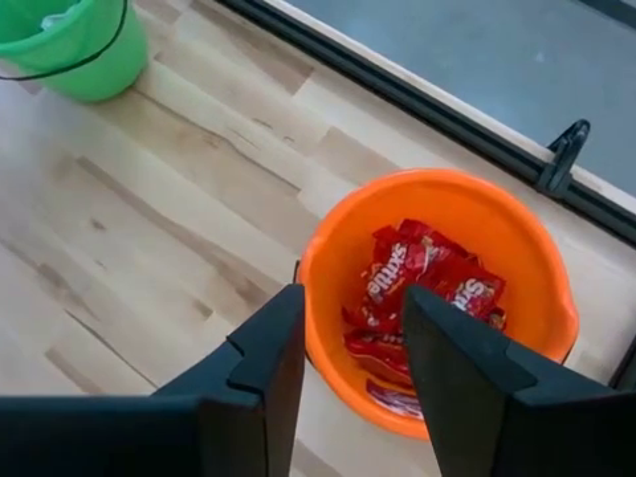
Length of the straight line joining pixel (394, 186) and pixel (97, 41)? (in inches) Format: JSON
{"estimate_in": 12.1}
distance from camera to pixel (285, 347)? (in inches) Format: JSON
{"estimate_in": 2.9}
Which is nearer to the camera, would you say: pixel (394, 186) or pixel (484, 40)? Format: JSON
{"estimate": "pixel (394, 186)"}
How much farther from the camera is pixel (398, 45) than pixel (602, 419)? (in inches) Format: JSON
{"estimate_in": 52.7}
